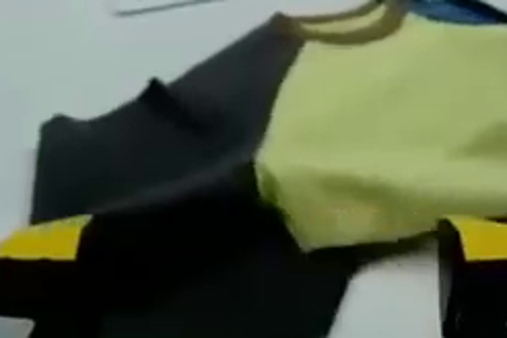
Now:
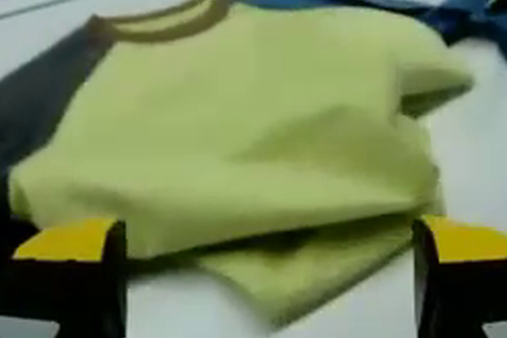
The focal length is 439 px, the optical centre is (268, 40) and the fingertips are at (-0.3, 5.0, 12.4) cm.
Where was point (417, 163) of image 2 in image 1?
out of view
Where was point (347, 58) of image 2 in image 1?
out of view
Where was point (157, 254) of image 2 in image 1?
[401, 237]
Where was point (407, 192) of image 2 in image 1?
out of view
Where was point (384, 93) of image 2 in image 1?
out of view
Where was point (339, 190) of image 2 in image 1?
out of view
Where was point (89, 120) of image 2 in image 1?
[301, 114]
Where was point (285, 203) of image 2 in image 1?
[492, 195]
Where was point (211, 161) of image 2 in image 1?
[430, 156]
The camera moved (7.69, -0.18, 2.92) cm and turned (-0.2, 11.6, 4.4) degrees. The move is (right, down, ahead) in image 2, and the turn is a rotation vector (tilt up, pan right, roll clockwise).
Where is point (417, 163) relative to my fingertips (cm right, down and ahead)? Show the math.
Same point in image 1: out of view, so can't triangulate
Estimated depth ≈ 18.4 cm
Right of the camera ≈ 6.7 cm
Down from the camera ≈ 5.5 cm
Offset = (right, down, depth) - fingertips = (6.7, 5.5, 18.4) - (-0.3, 5.0, 12.4) = (7.0, 0.5, 6.0) cm
Would closing now pinch that exact spot? no
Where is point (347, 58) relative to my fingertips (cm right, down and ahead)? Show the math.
Same point in image 1: out of view, so can't triangulate
Estimated depth ≈ 23.0 cm
Right of the camera = (x - centre x) · depth / focal length = (347 - 268) · 23.0 / 439 = 4.1 cm
Down from the camera = (y - centre y) · depth / focal length = (58 - 40) · 23.0 / 439 = 0.9 cm
Offset = (right, down, depth) - fingertips = (4.1, 0.9, 23.0) - (-0.3, 5.0, 12.4) = (4.4, -4.1, 10.6) cm
Would closing now pinch that exact spot? no
